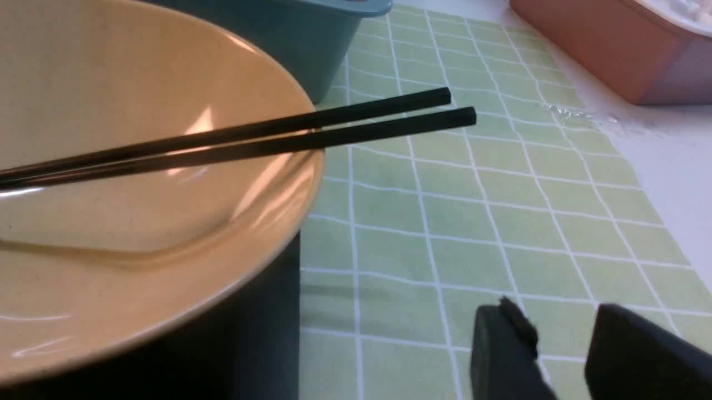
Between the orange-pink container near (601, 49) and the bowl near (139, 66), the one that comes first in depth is the bowl.
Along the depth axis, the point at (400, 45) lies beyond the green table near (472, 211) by 169 millimetres.
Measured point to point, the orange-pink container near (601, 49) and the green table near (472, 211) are 282 millimetres apart.
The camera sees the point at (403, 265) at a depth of 304 millimetres.
